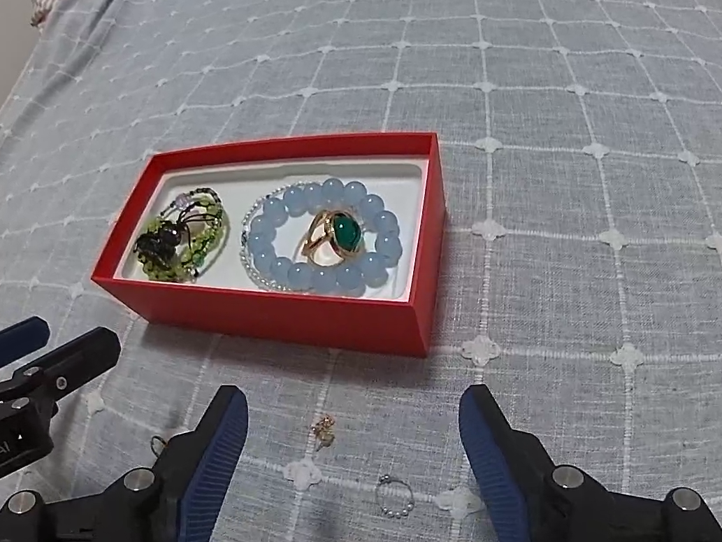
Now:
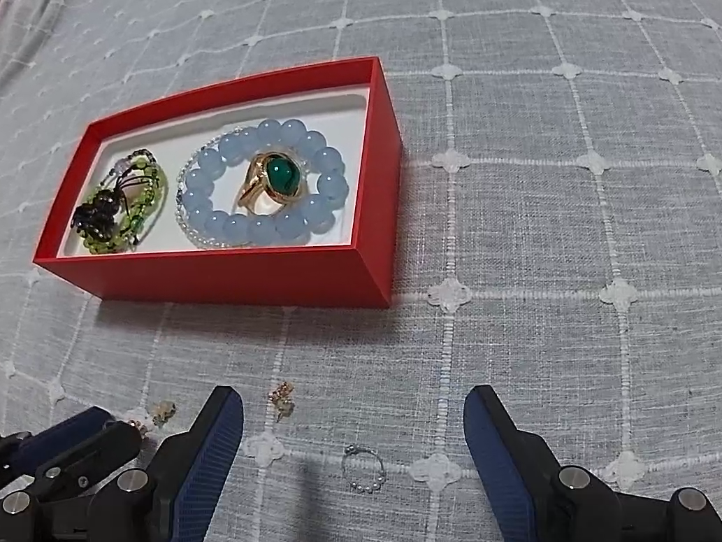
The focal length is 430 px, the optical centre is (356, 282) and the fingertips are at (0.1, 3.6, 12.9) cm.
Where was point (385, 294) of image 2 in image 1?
[426, 345]
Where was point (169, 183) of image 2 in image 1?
[231, 223]
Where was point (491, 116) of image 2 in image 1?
[526, 190]
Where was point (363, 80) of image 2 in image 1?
[421, 152]
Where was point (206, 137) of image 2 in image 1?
[270, 185]
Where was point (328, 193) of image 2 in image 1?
[385, 252]
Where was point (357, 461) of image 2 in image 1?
[389, 489]
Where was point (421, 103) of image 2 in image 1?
[464, 172]
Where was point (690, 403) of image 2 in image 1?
[683, 454]
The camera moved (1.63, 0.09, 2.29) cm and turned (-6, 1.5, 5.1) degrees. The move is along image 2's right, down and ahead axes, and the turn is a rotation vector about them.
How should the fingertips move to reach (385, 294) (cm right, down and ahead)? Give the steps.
Match in image 1: (426, 345)
Lens distortion: small
With the camera's turn undone = (426, 345) rotated by (6, -1.5, -5.1) degrees = (417, 294)
Disparity in x = 417 - 385 = 32 px
Pixels from centre = 417 - 356 = 61 px
Depth = (focal length * move right - pixels from centre * move ahead) / disparity = (430 * 1.63 - 61 * 2.29) / 32 = (700.9 - 139.69) / 32 = 561.21 / 32 = 17.5 cm
Right of the camera = (x - centre x) * depth / focal length = (385 - 356) * 17.5 / 430 = 1.2 cm
Down from the camera = (y - centre y) * depth / focal length = (294 - 282) * 17.5 / 430 = 0.5 cm
From the fingertips = (right, down, depth) - fingertips = (1.2, 0.5, 17.5) - (0.1, 3.6, 12.9) = (1.1, -3.1, 4.6) cm
Is that point where the fingertips would close? no
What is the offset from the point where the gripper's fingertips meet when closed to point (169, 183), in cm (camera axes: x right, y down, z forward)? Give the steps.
Match in image 1: (231, 223)
Lens distortion: too large to triangulate
Depth ~ 19.4 cm
Right of the camera ~ -9.2 cm
Down from the camera ~ -4.9 cm
From the fingertips = (right, down, depth) - fingertips = (-9.2, -4.9, 19.4) - (0.1, 3.6, 12.9) = (-9.3, -8.5, 6.5) cm
Is that point where the fingertips would close? no
